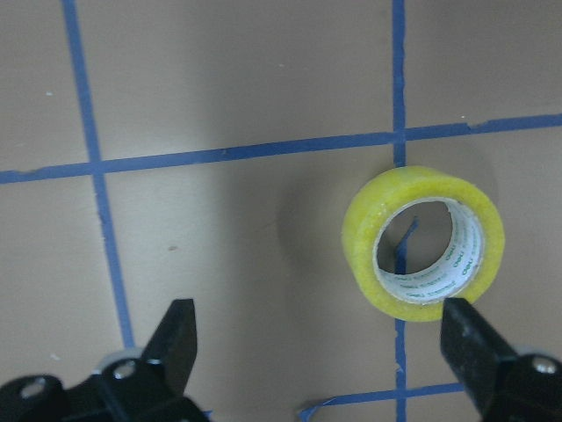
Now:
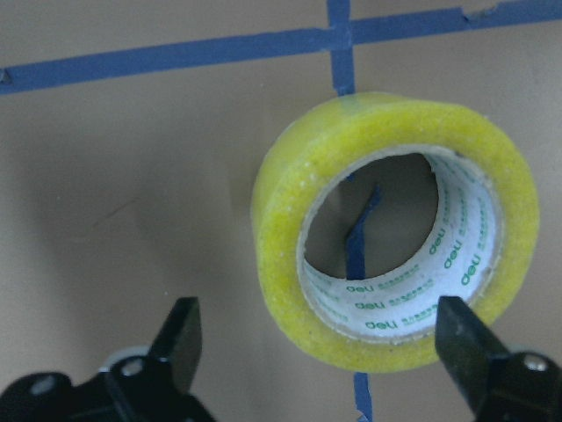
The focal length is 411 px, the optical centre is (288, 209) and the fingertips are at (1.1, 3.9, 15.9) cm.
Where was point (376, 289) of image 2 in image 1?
[412, 279]
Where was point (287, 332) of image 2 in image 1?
[365, 292]
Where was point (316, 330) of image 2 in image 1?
[380, 292]
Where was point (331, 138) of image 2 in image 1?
[395, 192]
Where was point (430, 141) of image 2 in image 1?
[445, 196]
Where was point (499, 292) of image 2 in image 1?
[482, 278]
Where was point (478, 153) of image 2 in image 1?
[469, 202]
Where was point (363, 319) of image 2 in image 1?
[405, 292]
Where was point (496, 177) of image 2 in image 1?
[480, 215]
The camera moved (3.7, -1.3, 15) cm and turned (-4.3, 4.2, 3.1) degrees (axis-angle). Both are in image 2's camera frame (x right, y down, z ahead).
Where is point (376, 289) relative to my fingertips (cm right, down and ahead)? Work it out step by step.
Match in image 1: (412, 279)
Lens distortion: small
Corrected for the turn = (412, 279) rotated by (4.3, -4.2, -3.1) degrees = (381, 241)
Parallax in y = 241 − 289 = -48 px
Pixels from centre = 241 − 209 = 32 px
Depth = (focal length × move down − pixels from centre × move ahead) / parallax = (411 × (-1.3) − 32 × 15) / (-48) = (-534.3 − 480) / (-48) = -1014.3 / (-48) = 21.1 cm
Right of the camera = (x − centre x) × depth / focal length = (376 − 288) × 21.1 / 411 = 4.5 cm
Down from the camera = (y − centre y) × depth / focal length = (289 − 209) × 21.1 / 411 = 4.1 cm
Offset = (right, down, depth) − fingertips = (4.5, 4.1, 21.1) − (1.1, 3.9, 15.9) = (3.4, 0.2, 5.2) cm
Would the fingertips close on that exact spot? no
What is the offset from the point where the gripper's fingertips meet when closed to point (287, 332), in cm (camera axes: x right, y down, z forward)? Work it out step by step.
Match in image 1: (365, 292)
Lens distortion: small
Corrected for the turn = (365, 292) rotated by (4.3, -4.2, -3.1) degrees = (337, 256)
Parallax in y = 256 − 332 = -76 px
Pixels from centre = 256 − 209 = 47 px
Depth = (focal length × move down − pixels from centre × move ahead) / parallax = (411 × (-1.3) − 47 × 15) / (-76) = (-534.3 − 705) / (-76) = -1239.3 / (-76) = 16.3 cm
Right of the camera = (x − centre x) × depth / focal length = (287 − 288) × 16.3 / 411 = 0.0 cm
Down from the camera = (y − centre y) × depth / focal length = (332 − 209) × 16.3 / 411 = 4.9 cm
Offset = (right, down, depth) − fingertips = (0.0, 4.9, 16.3) − (1.1, 3.9, 15.9) = (-1.1, 1.0, 0.4) cm
Would the fingertips close on that exact spot? maybe
